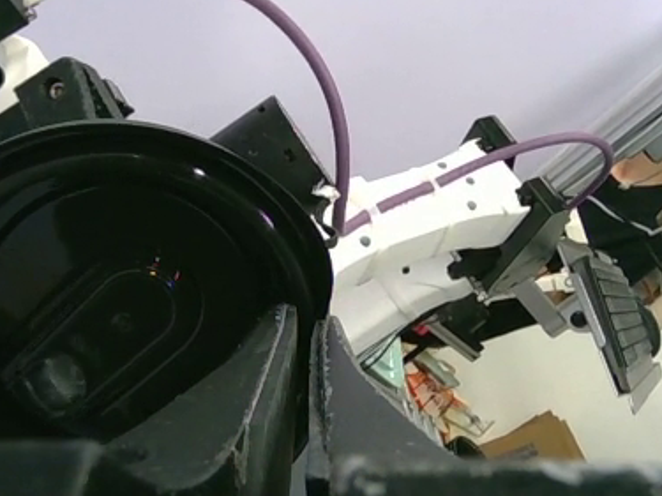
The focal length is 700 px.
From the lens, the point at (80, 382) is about 15 cm away.
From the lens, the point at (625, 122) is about 82 cm away.
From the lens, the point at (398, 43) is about 76 cm away.
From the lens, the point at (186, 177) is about 14 cm away.
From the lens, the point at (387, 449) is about 8 cm away.
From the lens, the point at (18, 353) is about 15 cm away.
